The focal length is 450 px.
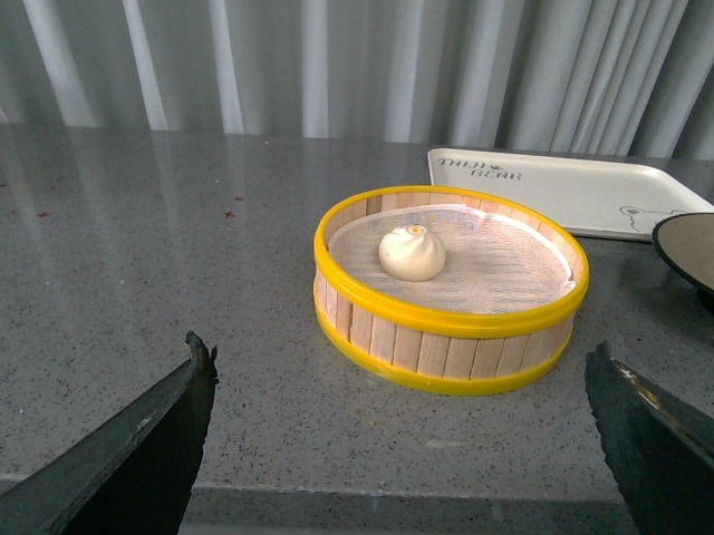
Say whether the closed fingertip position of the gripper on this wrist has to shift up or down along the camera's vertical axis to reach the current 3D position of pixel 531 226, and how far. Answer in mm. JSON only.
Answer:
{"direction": "up", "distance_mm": 66}

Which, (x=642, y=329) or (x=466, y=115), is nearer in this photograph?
(x=642, y=329)

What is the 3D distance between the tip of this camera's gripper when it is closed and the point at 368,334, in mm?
203

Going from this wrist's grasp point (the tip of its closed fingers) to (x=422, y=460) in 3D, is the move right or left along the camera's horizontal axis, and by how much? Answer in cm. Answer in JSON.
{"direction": "right", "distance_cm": 3.0}

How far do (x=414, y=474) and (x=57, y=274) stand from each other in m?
0.36

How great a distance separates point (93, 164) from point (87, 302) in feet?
1.20

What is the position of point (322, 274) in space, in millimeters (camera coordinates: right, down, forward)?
(-24, 0, 325)

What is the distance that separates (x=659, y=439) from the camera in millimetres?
77

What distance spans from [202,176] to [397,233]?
14.51 inches

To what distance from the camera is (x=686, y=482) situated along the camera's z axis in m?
0.07

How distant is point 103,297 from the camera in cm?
37.9

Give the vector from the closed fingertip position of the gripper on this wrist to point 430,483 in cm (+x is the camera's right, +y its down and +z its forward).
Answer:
(3.3, 9.6, 14.8)

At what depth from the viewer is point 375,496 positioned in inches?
9.58

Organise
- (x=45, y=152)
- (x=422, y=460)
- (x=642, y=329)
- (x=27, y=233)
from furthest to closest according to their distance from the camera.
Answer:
(x=45, y=152), (x=27, y=233), (x=642, y=329), (x=422, y=460)

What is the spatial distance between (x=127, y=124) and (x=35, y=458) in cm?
71.8

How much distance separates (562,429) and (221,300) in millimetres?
278

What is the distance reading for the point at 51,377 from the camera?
0.30 meters

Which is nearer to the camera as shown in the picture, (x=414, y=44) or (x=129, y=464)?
(x=129, y=464)

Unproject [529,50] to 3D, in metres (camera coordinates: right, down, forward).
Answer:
(0.282, -0.364, 0.718)

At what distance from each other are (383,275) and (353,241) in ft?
0.18

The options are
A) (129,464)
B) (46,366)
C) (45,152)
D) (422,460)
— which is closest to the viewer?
(129,464)

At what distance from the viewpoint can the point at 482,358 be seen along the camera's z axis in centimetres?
28.7

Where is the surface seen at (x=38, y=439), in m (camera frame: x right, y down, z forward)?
(-0.189, 0.098, 0.262)

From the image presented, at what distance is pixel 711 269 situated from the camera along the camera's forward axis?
1.417ft

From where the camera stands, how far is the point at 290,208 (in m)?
0.54

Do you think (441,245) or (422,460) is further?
(441,245)

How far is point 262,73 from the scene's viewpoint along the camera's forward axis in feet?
2.48
